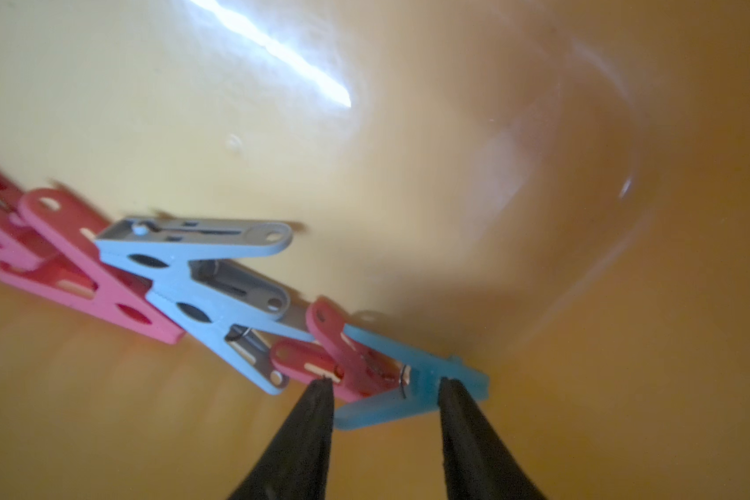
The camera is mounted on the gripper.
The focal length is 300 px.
is it lined up with the teal plastic clothespin at pixel (409,401) within 3.2 centimetres or not
Yep
What's the depth of the teal plastic clothespin at pixel (409,401) in this frame, in cm?
Approx. 11.2 centimetres
